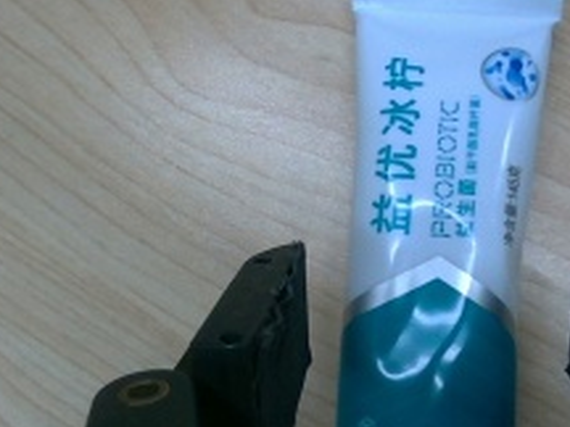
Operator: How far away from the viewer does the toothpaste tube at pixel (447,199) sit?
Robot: 0.107 m
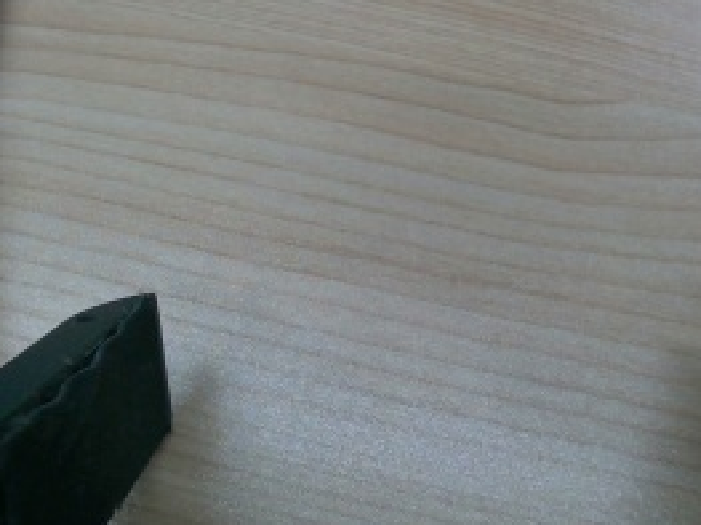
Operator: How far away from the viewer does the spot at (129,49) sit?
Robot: 0.142 m
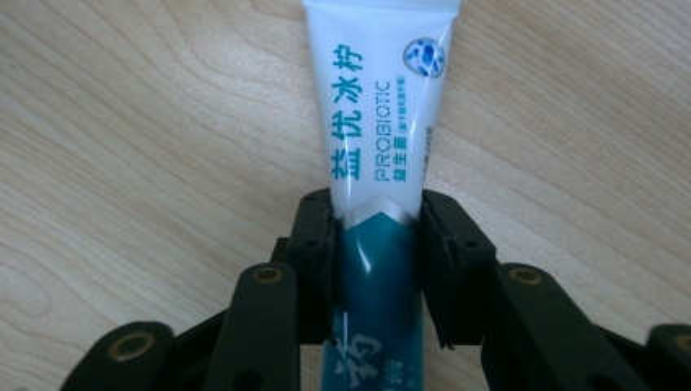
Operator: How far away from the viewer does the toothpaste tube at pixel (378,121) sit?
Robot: 0.084 m
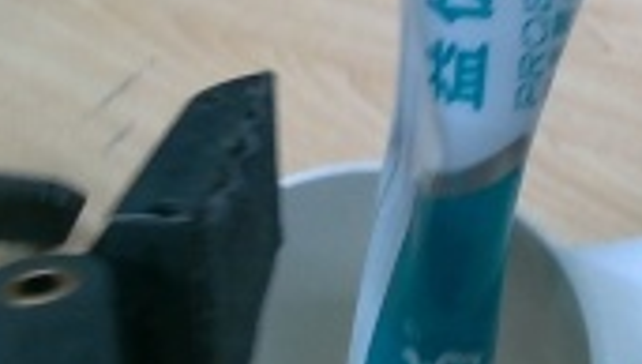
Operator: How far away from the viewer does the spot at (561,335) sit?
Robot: 0.128 m
